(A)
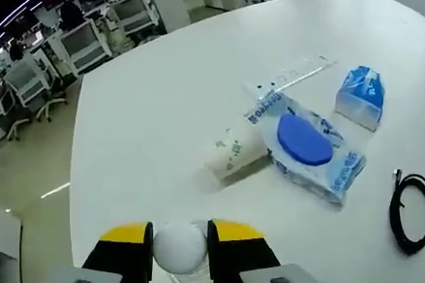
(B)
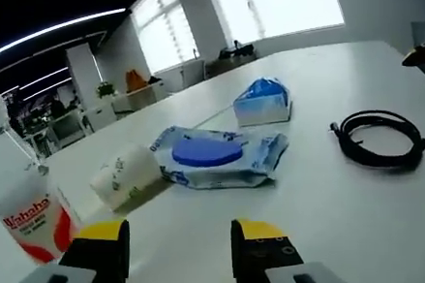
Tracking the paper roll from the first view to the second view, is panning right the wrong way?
yes
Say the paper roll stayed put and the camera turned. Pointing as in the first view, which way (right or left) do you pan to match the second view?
right
